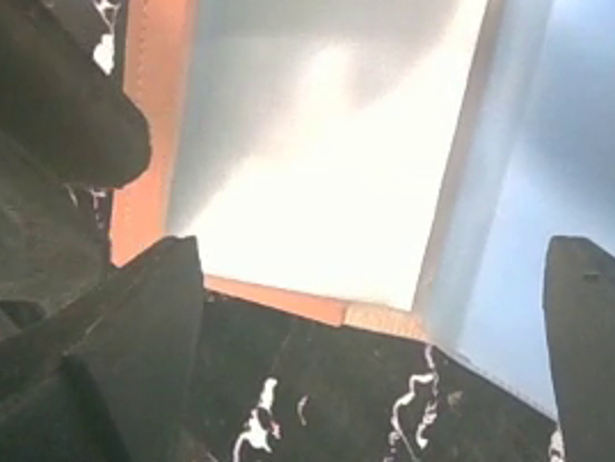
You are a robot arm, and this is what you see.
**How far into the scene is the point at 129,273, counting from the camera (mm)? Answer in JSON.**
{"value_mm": 128}

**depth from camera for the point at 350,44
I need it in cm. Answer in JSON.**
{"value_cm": 19.6}

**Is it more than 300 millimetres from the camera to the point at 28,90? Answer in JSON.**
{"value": false}

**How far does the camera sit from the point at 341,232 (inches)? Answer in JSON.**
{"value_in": 8.6}

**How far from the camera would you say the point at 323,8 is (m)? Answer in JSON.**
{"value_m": 0.193}

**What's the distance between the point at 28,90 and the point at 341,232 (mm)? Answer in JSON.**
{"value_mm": 87}

